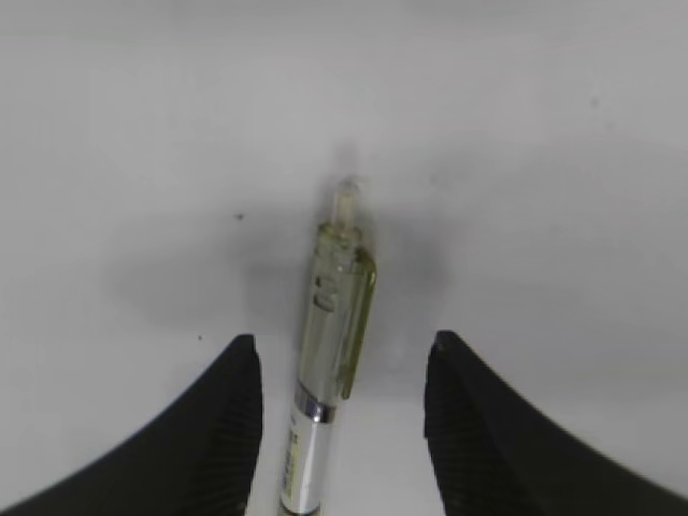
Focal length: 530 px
Quick one: gripper-relative move to the pen located at (339, 291), all three components in inches?
=> left by 0.0 inches / up by 0.4 inches / forward by 0.4 inches
